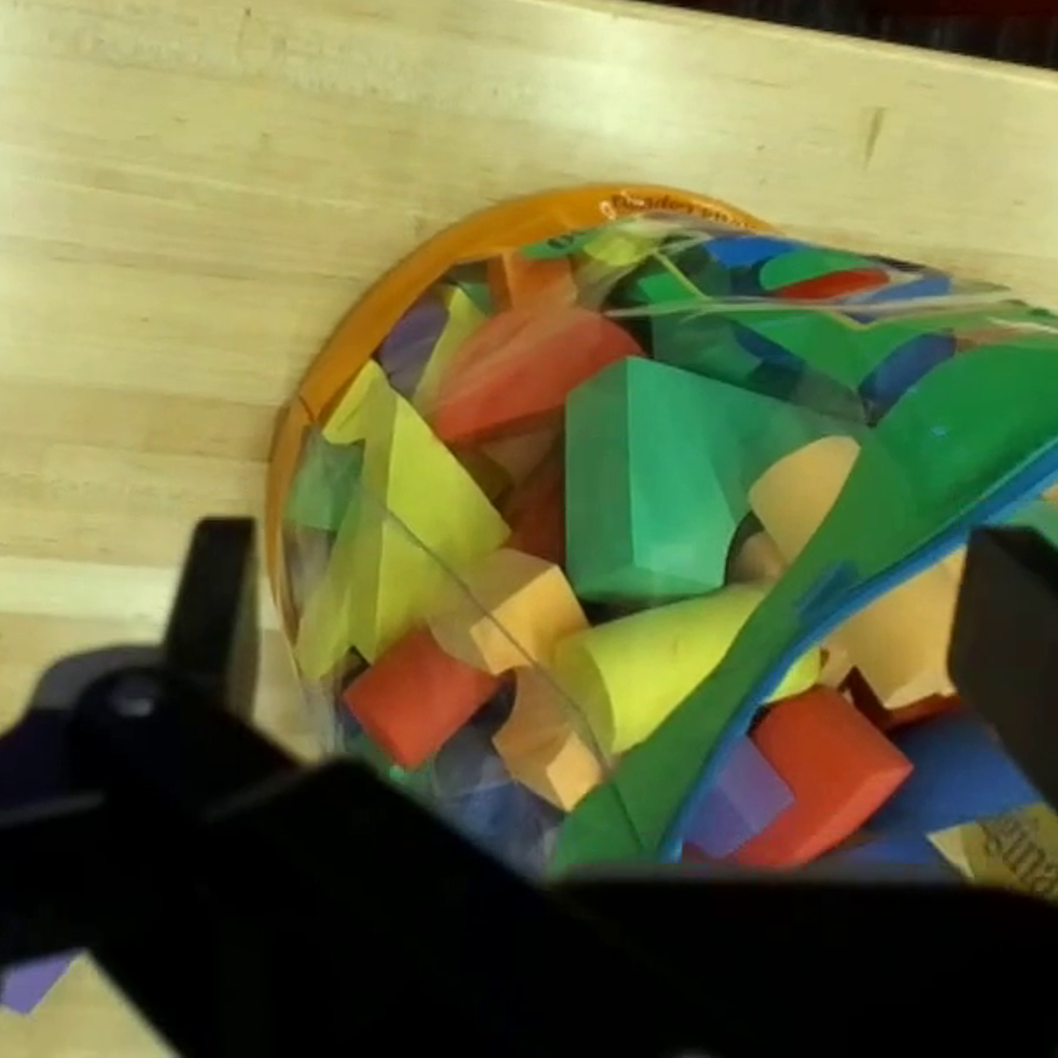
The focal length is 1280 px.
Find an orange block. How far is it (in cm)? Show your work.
Location: (418, 695)
Endpoints: (382, 654), (455, 732)
Size in the image = sqrt((455 - 382)^2 + (732 - 654)^2) = 107 px
Physical size ≈ 3.7 cm
Distance from the camera = focal length * physical size / size in the image = 1280 * 3.7 / 107 = 44.3 cm
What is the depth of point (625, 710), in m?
0.37
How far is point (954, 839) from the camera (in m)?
0.45
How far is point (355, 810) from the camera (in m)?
0.09
